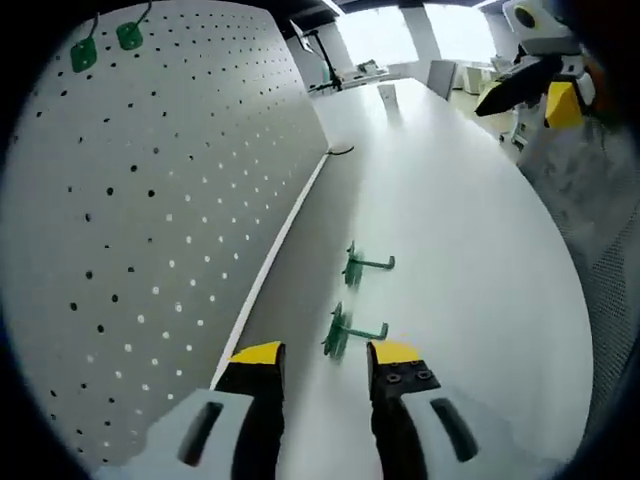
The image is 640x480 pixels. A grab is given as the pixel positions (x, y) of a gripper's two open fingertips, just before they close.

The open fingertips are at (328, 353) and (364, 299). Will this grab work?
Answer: No

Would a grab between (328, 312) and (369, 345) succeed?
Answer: Yes

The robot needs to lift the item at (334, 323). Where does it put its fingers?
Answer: [[310, 350], [361, 314]]

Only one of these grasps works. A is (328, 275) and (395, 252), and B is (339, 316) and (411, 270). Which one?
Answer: A

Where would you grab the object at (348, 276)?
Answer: [[323, 284], [389, 247]]

